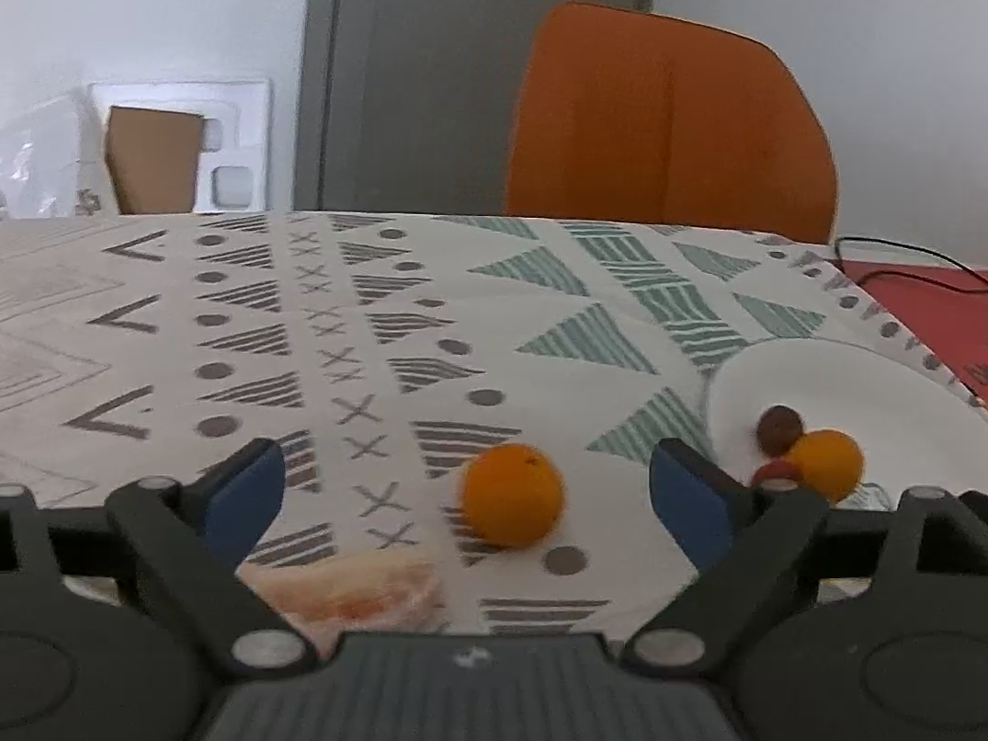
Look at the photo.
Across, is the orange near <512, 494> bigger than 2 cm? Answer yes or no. yes
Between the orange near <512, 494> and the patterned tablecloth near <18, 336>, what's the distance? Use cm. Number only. 27.8
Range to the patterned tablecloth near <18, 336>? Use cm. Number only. 31.8
